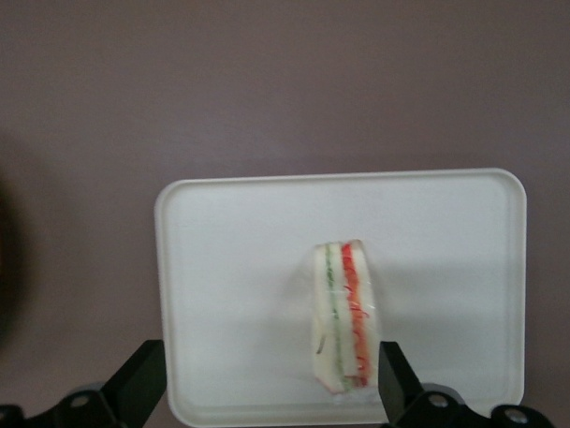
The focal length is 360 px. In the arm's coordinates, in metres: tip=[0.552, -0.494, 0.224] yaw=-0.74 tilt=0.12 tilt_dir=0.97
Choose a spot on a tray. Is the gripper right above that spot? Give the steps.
Tray: at (442, 233)
Spot straight below the gripper: (293, 269)
Error right in the picture ≈ 0.156 m
Error up in the picture ≈ 0.037 m
Picture right, in the arm's axes = (cos(yaw), sin(yaw)) = (cos(-0.74), sin(-0.74)) = (0.738, -0.674)
Picture up, in the arm's axes = (-sin(yaw), cos(yaw)) = (0.674, 0.738)
Move = error right × picture right + error up × picture up = 0.156 × (0.738, -0.674) + 0.037 × (0.674, 0.738) = (0.140, -0.078) m
Target = tip + move = (0.552, -0.494) + (0.140, -0.078) = (0.692, -0.572) m
Length of the move = √(0.140² + (-0.078)²) = 0.160 m
Lined up (within 0.02 m)? 0.160 ≥ 0.02, so no
